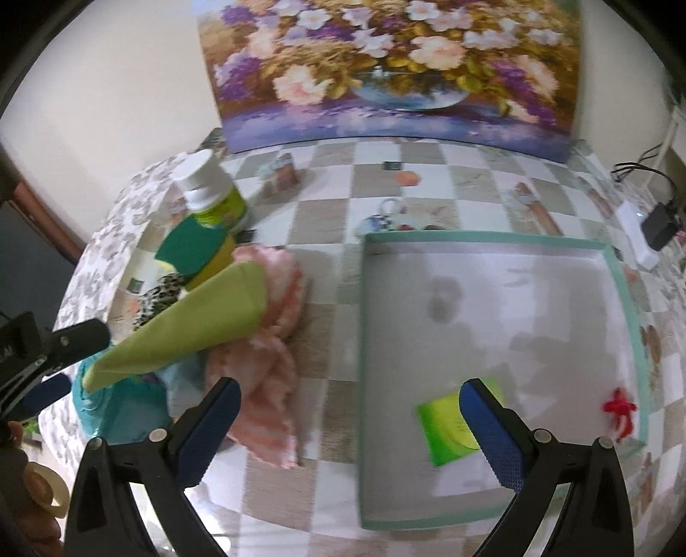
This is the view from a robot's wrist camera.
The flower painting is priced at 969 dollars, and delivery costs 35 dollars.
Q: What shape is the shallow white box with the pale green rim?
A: Roughly rectangular
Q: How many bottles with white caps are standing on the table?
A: There is one bottle with a white cap on the table.
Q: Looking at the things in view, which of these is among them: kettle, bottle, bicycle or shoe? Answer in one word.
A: Bottle
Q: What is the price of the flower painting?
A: The flower painting is priced at 969 dollars.
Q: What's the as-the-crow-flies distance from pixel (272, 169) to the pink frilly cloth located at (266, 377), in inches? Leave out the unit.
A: 12.0
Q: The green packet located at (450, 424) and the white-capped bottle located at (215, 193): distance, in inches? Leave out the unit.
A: 11.8
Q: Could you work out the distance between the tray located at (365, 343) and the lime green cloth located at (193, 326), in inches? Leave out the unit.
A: 5.1
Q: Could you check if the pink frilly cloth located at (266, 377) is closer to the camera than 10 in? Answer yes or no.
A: Yes.
